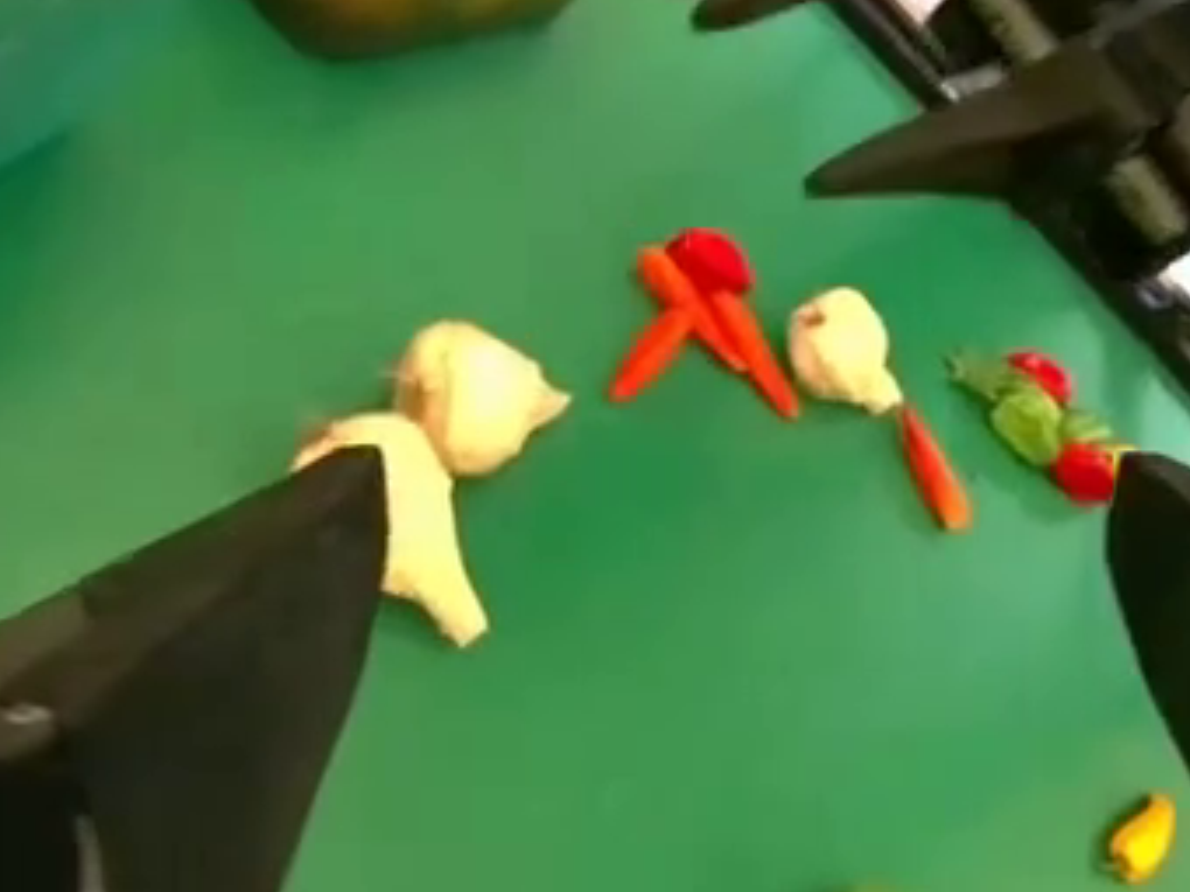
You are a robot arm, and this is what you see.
- From this photo, how wide is the garlic bulb located at <834, 337>?
A) 40 mm
B) 22 mm
C) 12 mm
D) 6 mm
- A)
